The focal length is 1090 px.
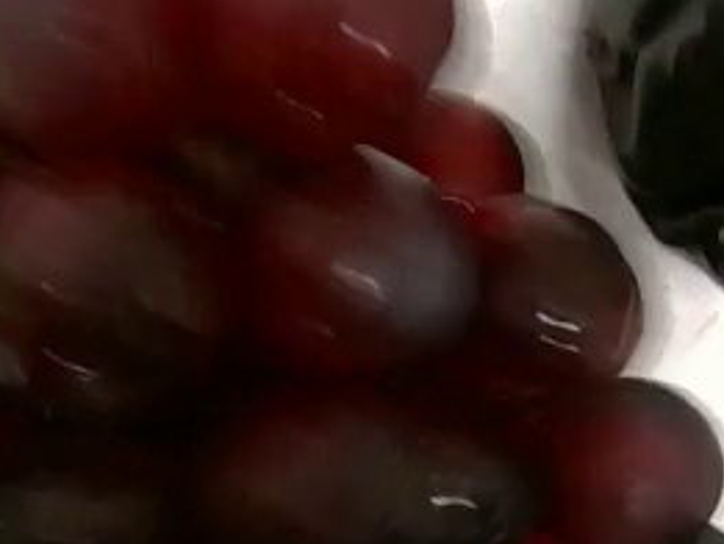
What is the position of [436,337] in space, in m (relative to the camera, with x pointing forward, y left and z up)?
(0.098, -0.007, -0.006)

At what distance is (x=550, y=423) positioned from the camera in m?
0.10

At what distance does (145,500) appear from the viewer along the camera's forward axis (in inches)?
3.84

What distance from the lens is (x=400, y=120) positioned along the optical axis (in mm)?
100

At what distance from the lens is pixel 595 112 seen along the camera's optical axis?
0.14 meters

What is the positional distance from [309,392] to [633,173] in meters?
0.05

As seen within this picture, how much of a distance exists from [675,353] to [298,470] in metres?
0.08

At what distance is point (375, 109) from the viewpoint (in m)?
0.10

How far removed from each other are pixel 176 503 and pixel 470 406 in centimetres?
2.9

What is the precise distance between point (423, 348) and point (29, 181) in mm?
37

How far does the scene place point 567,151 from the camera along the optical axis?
0.457 feet

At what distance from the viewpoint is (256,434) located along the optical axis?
9.5 cm

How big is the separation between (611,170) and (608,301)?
4.2cm

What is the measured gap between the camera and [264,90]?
0.10 meters

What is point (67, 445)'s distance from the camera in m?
0.10

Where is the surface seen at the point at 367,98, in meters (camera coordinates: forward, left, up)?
(0.096, -0.001, 0.015)

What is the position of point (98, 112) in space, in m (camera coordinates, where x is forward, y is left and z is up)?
(0.095, 0.023, 0.013)
